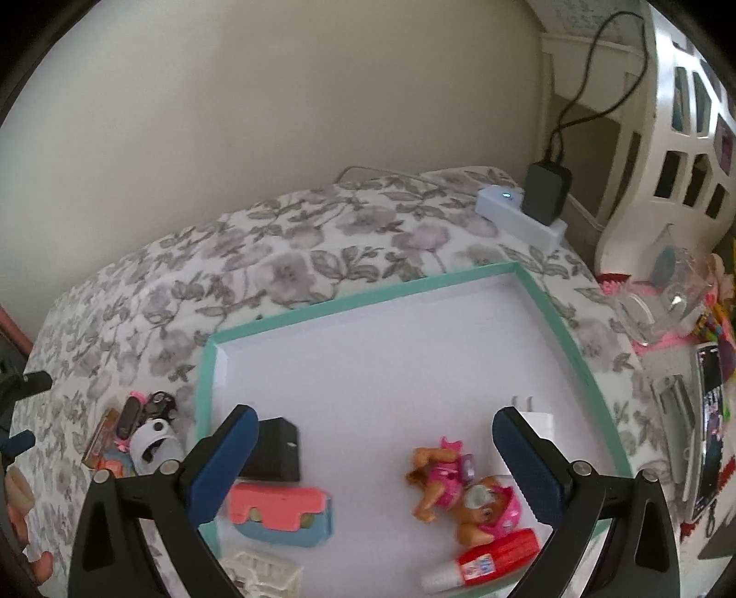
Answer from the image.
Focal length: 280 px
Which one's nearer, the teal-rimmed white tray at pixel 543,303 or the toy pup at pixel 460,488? the toy pup
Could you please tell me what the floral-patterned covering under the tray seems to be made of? Fabric or a cloth-like sheet
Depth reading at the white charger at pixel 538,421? 6.0 inches
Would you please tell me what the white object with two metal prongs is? It appears to be a white plug-in charger or power adapter.
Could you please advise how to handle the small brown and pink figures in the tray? Please grip each figure gently around its body and lift it straight up, taking care not to knock the items beside it.
